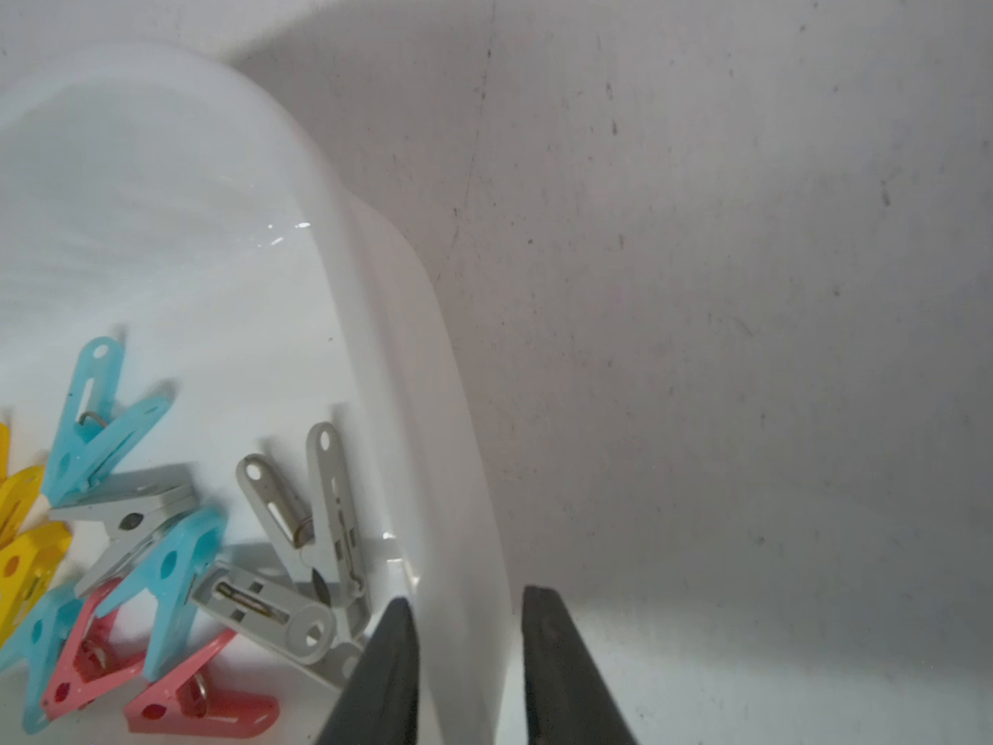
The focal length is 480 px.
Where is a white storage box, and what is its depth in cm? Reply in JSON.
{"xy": [132, 203], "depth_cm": 13.0}
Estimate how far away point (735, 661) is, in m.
0.114
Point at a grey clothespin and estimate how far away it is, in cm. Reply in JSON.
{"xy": [137, 503], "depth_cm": 15.1}
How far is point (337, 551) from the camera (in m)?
0.133
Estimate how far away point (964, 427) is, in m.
0.101
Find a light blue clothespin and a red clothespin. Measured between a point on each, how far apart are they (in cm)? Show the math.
Light blue clothespin: at (180, 559), depth ≈ 14.5 cm
Red clothespin: at (89, 672), depth ≈ 15.4 cm
Difference across the image ≈ 5.0 cm
Depth difference = 15.4 − 14.5 = 0.9 cm
Distance = √(difference across the image² + depth difference²) = √(5.0² + 0.9²) = 5.1 cm
